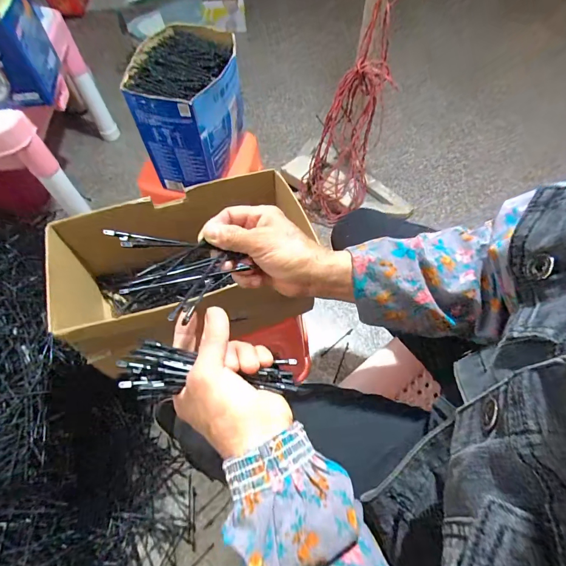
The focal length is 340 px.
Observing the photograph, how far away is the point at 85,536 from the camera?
26.19 inches

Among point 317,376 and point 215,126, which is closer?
point 215,126

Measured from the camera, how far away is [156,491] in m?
0.737

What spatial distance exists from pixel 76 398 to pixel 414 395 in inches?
26.49

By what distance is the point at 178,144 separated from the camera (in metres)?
0.624

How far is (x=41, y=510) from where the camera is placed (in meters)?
0.636

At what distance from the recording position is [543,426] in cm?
13.5

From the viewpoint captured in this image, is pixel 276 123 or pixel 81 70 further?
pixel 276 123

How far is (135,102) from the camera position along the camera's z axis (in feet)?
1.861

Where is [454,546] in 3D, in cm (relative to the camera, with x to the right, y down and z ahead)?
(8.0, 12.3, 15.8)

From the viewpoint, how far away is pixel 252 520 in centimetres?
19.1

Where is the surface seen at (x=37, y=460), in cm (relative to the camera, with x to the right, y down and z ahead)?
(-46.5, 33.7, 64.1)

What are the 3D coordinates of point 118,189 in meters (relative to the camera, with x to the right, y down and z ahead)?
(-0.567, -0.323, 1.164)

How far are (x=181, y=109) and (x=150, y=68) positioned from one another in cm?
11.1

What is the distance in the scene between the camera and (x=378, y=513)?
0.928 ft

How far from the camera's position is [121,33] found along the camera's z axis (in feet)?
4.575

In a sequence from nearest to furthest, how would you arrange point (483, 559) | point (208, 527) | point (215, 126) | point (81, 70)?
point (483, 559)
point (215, 126)
point (208, 527)
point (81, 70)

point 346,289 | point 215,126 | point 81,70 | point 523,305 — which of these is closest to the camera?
point 523,305

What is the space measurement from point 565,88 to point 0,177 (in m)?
2.084

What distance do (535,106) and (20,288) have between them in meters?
1.924

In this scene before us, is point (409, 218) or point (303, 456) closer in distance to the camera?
point (303, 456)

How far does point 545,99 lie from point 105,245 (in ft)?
5.792

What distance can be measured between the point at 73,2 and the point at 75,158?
3.476ft
